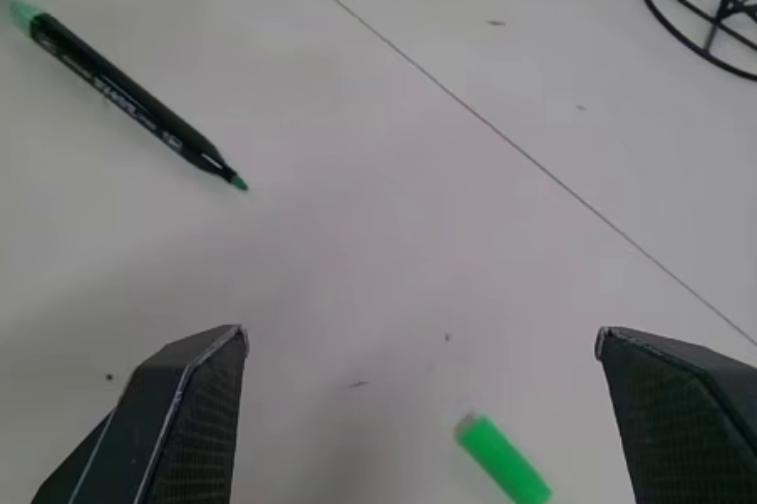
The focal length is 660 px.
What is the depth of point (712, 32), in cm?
51.8
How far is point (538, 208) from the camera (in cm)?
32.2
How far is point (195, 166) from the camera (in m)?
0.258
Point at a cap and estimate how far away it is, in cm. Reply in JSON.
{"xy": [503, 464], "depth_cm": 21.9}
